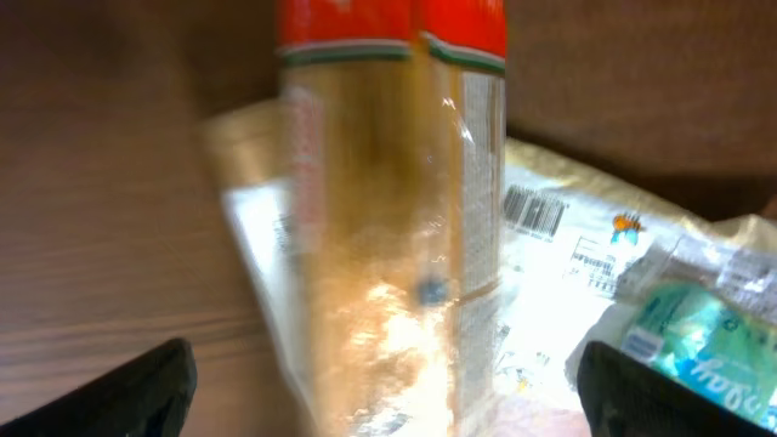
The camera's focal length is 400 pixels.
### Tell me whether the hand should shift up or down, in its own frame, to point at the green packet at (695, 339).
down

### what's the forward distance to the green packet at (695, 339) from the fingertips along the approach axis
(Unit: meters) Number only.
0.056

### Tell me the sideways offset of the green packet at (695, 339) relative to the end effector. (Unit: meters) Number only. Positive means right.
0.129

